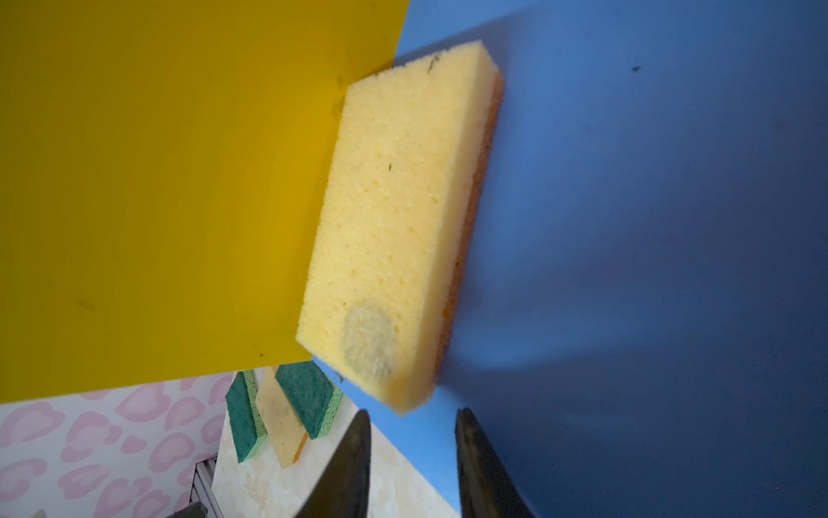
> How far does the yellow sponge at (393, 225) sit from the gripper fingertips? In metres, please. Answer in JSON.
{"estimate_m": 0.063}
